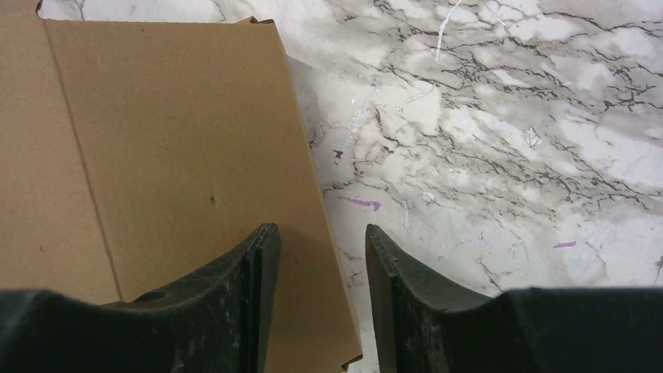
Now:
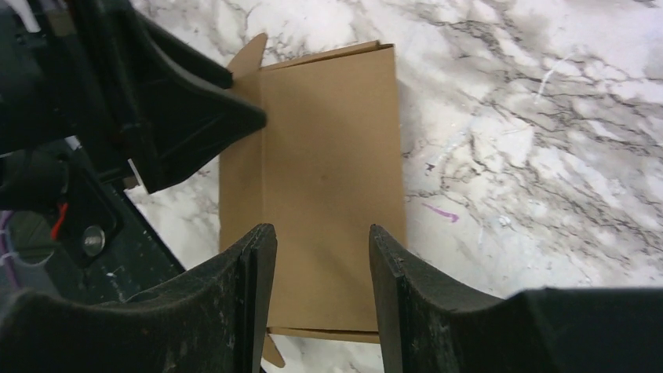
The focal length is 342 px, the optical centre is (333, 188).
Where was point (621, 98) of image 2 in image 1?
[520, 40]
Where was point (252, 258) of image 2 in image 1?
on the gripper
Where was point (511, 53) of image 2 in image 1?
[400, 6]
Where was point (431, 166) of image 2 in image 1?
[339, 153]
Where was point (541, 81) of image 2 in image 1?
[438, 33]
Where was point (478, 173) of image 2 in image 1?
[391, 151]
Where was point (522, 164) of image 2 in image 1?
[435, 131]
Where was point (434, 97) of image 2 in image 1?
[326, 72]
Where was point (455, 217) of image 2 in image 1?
[377, 205]
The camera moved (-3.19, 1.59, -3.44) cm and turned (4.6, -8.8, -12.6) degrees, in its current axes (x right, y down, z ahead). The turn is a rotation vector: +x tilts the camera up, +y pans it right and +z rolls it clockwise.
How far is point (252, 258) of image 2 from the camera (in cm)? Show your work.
In image 1: it moves with the camera, so can't triangulate
Depth ≈ 10.6 cm
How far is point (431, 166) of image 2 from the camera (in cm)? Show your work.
In image 1: (339, 153)
Lens distortion: small
Corrected for the turn = (339, 153) rotated by (-4.6, 8.8, 12.6) degrees = (396, 188)
Parallax in x = 396 - 431 = -35 px
Pixels from centre = 396 - 333 = 63 px
Depth = (focal length × move right - pixels from centre × move ahead) / parallax = (342 × (-3.19) - 63 × (-3.44)) / (-35) = (-1090.98 - (-216.72)) / (-35) = -874.26 / (-35) = 25.0 cm
